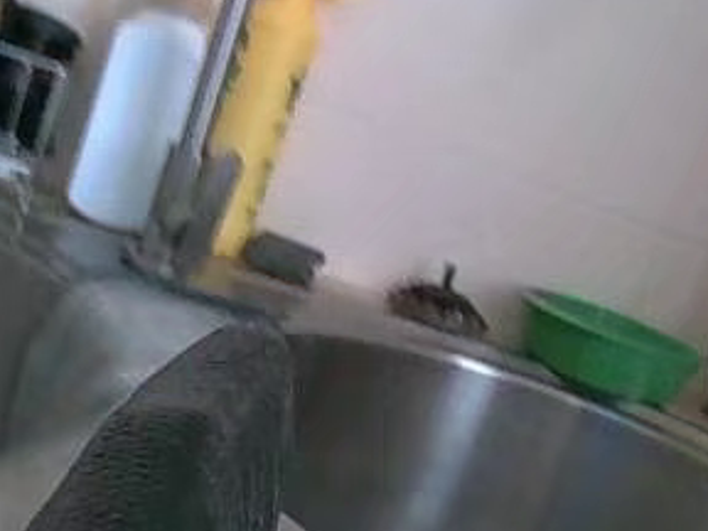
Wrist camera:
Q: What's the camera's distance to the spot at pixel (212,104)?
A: 0.553 metres
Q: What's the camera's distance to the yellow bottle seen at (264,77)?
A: 0.622 metres
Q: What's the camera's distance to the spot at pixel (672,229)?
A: 0.783 metres
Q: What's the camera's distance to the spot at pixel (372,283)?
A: 0.718 metres
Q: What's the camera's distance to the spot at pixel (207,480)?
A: 0.069 metres
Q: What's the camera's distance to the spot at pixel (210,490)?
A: 0.069 metres
